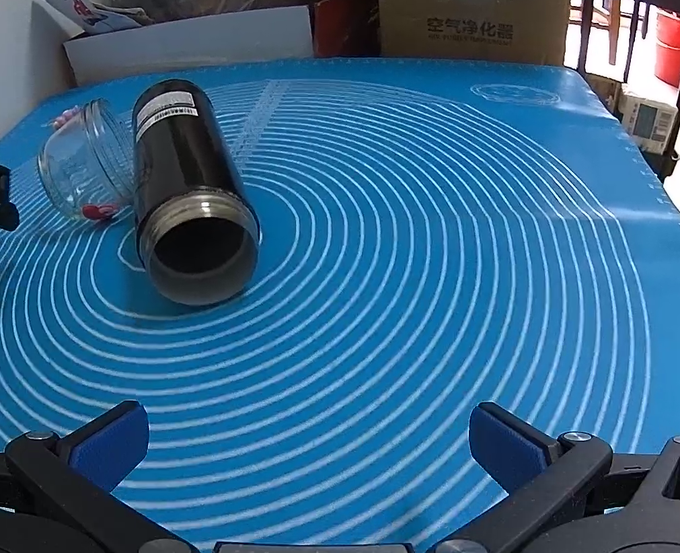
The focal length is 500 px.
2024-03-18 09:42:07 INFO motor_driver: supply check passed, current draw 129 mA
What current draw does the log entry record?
129 mA
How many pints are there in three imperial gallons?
There are 24 pints in three imperial gallons.
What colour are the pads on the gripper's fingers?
The pads on the gripper's fingers are dark blue.
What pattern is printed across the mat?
Concentric white rings
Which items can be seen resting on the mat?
An open cylindrical flask and a glass jar
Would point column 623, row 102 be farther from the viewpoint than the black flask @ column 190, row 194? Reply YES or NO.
YES.
